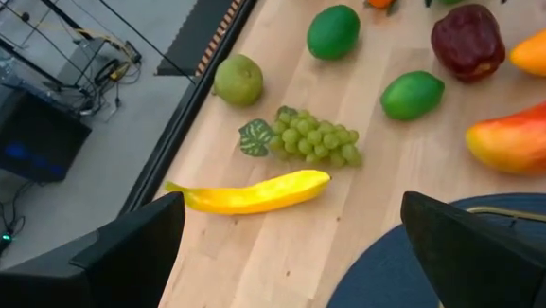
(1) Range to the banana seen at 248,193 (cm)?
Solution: Maybe 38.7 cm.
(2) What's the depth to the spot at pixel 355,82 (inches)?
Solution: Around 17.2 in.
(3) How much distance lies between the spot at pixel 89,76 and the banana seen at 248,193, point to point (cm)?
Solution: Roughly 289.8 cm in a straight line.
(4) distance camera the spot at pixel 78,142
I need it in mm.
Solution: Its depth is about 2276 mm.
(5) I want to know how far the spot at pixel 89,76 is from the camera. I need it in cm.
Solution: I'd say 268.0 cm.
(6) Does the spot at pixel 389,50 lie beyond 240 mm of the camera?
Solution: yes
